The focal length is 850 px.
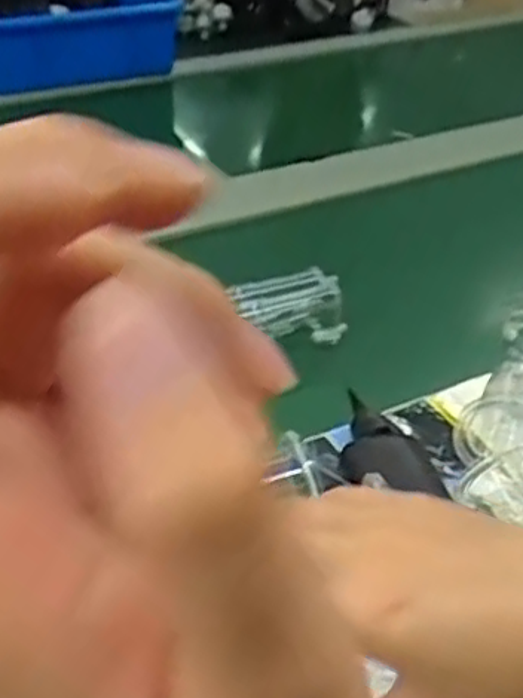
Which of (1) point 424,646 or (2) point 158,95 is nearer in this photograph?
(1) point 424,646

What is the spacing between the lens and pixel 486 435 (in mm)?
611

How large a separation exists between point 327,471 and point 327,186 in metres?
0.543

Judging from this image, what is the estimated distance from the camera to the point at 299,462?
487 millimetres

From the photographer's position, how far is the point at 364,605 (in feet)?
0.977

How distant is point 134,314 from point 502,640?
243 mm

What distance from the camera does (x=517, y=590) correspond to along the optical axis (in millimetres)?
300

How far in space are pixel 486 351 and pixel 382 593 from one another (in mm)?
1318

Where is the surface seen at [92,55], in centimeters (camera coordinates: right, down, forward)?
(-22.0, -38.2, 112.1)

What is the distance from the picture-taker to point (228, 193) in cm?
100.9

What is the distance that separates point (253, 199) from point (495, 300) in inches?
22.84

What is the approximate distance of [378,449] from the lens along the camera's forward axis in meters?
0.569

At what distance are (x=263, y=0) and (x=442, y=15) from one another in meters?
0.425

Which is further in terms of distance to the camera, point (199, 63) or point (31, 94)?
point (199, 63)

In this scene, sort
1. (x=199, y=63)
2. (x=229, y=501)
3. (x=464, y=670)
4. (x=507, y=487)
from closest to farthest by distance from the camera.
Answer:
(x=229, y=501) < (x=464, y=670) < (x=507, y=487) < (x=199, y=63)

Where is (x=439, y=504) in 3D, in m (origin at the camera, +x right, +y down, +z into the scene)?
(0.071, 0.062, 0.337)

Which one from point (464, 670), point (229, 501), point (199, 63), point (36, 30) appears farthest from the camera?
point (199, 63)

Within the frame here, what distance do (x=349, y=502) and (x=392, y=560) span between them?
4.2cm

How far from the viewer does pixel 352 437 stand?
585 millimetres

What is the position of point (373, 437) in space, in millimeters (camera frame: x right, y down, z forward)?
(75, 60, 571)

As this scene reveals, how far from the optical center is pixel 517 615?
0.972 feet

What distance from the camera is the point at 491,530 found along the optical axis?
323 millimetres
